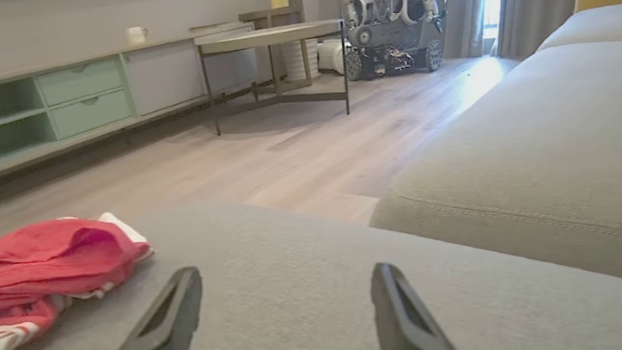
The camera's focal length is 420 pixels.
| the side table seen at (271,38) z distance from camera | 2.07 meters |
| camera proximity the low cabinet seen at (14,115) vs the spot at pixel (504,297) | the spot at pixel (504,297) |
| which farther the spot at pixel (314,10) or the spot at pixel (26,306) | the spot at pixel (314,10) |
